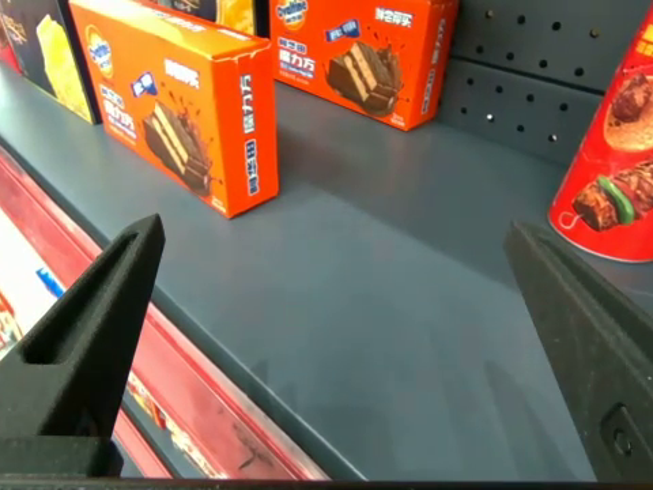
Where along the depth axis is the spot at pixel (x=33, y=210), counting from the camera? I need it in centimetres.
30.4
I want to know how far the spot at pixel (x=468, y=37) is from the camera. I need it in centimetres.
36.2
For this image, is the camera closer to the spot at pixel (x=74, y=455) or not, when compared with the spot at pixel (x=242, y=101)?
yes
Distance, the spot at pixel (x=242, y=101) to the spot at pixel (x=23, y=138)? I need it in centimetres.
23.0
